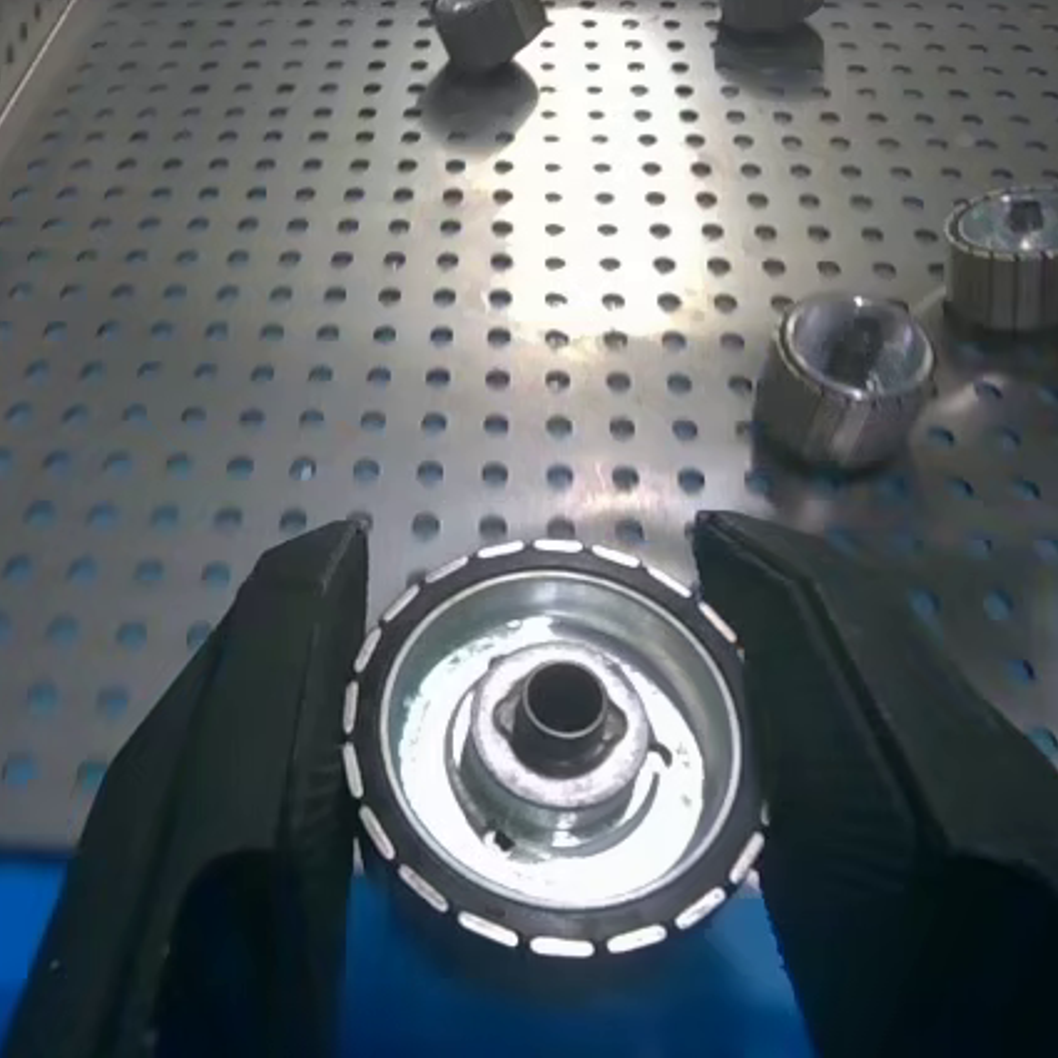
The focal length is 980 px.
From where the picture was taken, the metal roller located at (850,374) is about 23 cm away.
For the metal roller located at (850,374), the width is 4 cm.
